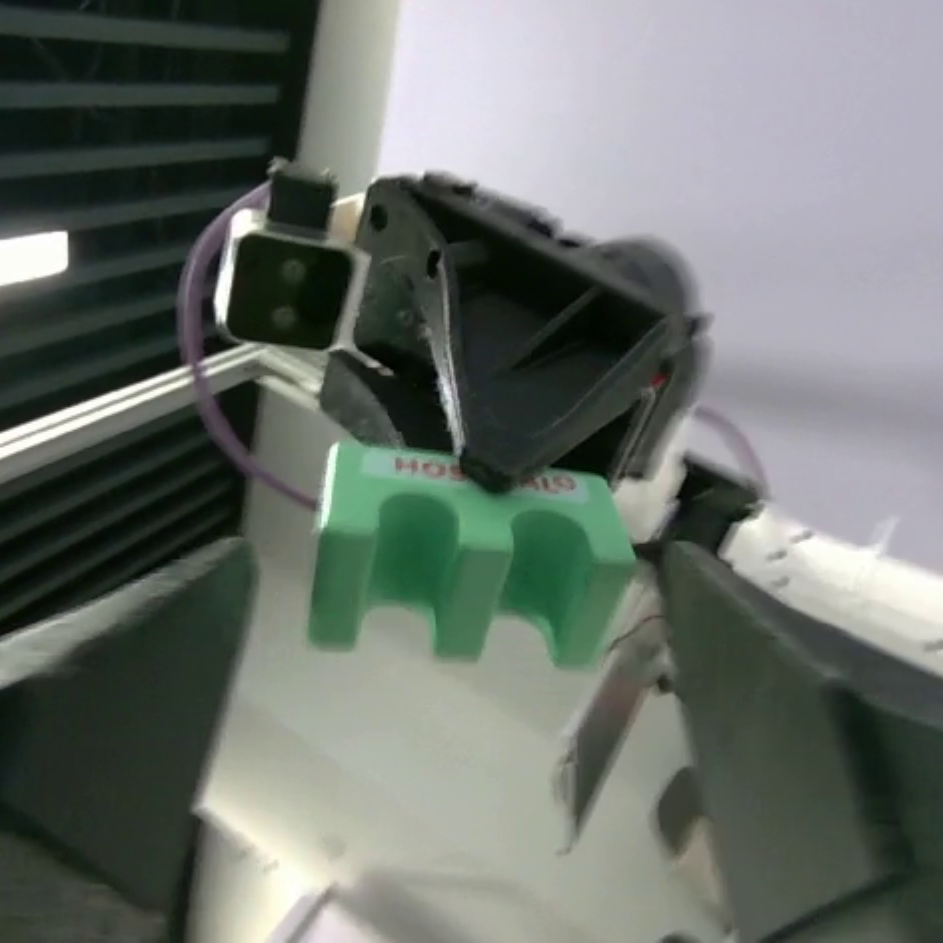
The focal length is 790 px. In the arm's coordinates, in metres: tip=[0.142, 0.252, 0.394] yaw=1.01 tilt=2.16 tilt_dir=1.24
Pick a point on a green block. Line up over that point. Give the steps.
Green block: at (412, 534)
Going straight down, the gripper lands at: (454, 558)
Error right in the picture: about -0.002 m
Error up in the picture: about -0.002 m
Picture right, in the arm's axes = (cos(yaw), sin(yaw)) = (cos(1.01), sin(1.01)) = (0.532, 0.847)
Picture up, in the arm's axes = (-sin(yaw), cos(yaw)) = (-0.847, 0.532)
Move = error right * picture right + error up * picture up = -0.002 * (0.532, 0.847) + (-0.002) * (-0.847, 0.532) = (0.001, -0.003) m
Goal = tip + move = (0.142, 0.252) + (0.001, -0.003) = (0.143, 0.249) m
Distance to move = sqrt(0.001^2 + (-0.003)^2) = 0.003 m
Lined up before the move (within 0.02 m)? 0.003 < 0.02, so yes
